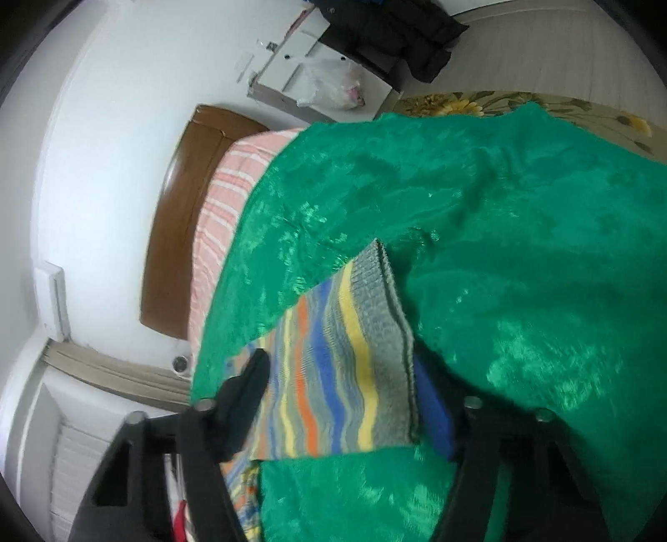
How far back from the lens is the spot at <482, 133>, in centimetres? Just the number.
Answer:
13.7
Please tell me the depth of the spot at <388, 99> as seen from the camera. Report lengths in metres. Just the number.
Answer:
1.253
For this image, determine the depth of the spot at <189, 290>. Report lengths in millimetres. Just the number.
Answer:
1741
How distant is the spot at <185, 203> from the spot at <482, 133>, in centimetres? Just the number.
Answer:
177.3
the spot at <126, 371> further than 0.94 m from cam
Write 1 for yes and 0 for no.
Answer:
1
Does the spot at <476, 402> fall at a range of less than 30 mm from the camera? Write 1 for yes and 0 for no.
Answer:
0
